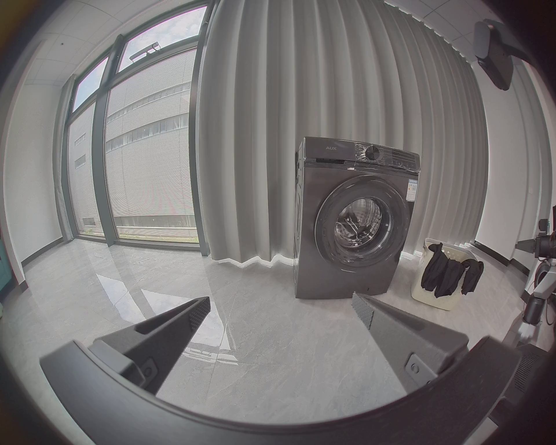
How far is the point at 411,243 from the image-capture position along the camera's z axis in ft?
3.789

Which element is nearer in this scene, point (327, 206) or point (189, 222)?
point (327, 206)

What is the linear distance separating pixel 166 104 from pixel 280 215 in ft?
4.882

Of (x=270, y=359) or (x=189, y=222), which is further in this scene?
(x=189, y=222)

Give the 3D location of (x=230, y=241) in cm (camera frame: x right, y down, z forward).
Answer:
(-36.6, 14.7, 113.1)

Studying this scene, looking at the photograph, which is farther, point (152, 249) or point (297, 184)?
point (152, 249)

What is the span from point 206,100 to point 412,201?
1.366 meters

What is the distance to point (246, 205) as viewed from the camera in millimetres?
1041

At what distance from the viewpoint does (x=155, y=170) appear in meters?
1.189

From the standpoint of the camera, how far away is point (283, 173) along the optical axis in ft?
3.263

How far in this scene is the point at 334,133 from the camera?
3.037ft

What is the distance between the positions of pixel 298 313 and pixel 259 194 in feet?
2.541

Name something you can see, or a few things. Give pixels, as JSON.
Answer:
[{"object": "cream laundry basket", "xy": [425, 292]}, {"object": "dark grey front-loading washing machine", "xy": [353, 219]}]

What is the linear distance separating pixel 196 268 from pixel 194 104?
4.148 feet

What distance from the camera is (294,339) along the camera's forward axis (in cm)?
58.1

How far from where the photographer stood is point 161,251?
129.8 centimetres

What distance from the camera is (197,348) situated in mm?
498

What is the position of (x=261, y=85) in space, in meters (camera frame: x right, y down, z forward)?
(-0.101, -0.885, 0.756)
